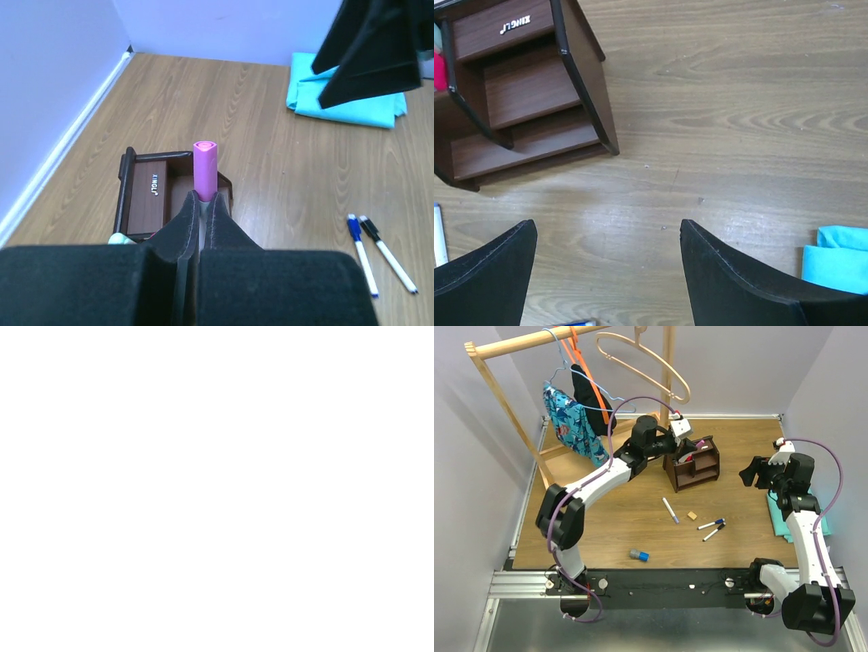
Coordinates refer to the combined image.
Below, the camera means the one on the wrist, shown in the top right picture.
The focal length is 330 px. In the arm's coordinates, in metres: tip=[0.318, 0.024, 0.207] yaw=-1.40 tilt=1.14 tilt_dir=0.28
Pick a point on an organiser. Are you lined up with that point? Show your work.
Organiser: pixel (530, 83)
Spot straight below the gripper: (659, 250)
Offset right in the picture ~ -0.103 m
Offset up in the picture ~ 0.151 m
Picture right, in the arm's axes = (cos(yaw), sin(yaw)) = (cos(-1.40), sin(-1.40)) = (0.170, -0.985)
Picture up, in the arm's axes = (-sin(yaw), cos(yaw)) = (0.985, 0.170)
Move = offset right * picture right + offset up * picture up = -0.103 * (0.170, -0.985) + 0.151 * (0.985, 0.170) = (0.131, 0.127) m
Target = tip + move = (0.318, 0.024) + (0.131, 0.127) = (0.449, 0.151) m
Length of the move = sqrt(0.131**2 + 0.127**2) = 0.182 m
Lined up (within 0.02 m)? 0.182 >= 0.02, so no
